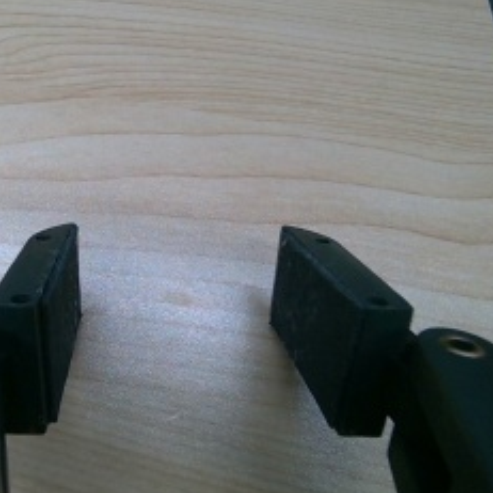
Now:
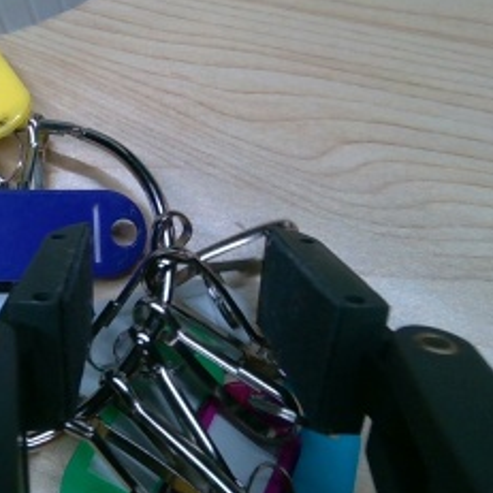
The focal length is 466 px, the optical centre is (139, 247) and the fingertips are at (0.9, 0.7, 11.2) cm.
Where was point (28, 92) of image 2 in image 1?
out of view
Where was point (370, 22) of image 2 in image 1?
out of view
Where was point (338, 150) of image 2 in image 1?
out of view
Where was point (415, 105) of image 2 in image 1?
[48, 1]
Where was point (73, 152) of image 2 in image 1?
out of view
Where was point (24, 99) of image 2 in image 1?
out of view
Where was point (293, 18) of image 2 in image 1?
out of view
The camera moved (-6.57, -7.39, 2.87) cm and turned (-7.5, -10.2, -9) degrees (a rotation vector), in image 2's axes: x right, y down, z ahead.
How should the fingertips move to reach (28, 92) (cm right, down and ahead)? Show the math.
In image 1: out of view, so can't triangulate
Estimated depth ≈ 13.2 cm
Right of the camera = (x − centre x) × depth ÷ focal length = (28 − 139) × 13.2 ÷ 466 = -3.1 cm
Down from the camera = (y − centre y) × depth ÷ focal length = (92 − 247) × 13.2 ÷ 466 = -4.4 cm
Offset = (right, down, depth) − fingertips = (-3.1, -4.4, 13.2) − (0.9, 0.7, 11.2) = (-4.0, -5.1, 2.0) cm
If I closed now, would that point be between the fingertips? no
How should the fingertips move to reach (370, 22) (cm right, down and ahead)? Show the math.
In image 1: out of view, so can't triangulate
Estimated depth ≈ 14.3 cm
Right of the camera = (x − centre x) × depth ÷ focal length = (370 − 139) × 14.3 ÷ 466 = 7.1 cm
Down from the camera = (y − centre y) × depth ÷ focal length = (22 − 247) × 14.3 ÷ 466 = -6.9 cm
Offset = (right, down, depth) − fingertips = (7.1, -6.9, 14.3) − (0.9, 0.7, 11.2) = (6.2, -7.6, 3.1) cm
If I closed now, would that point be between the fingertips? no
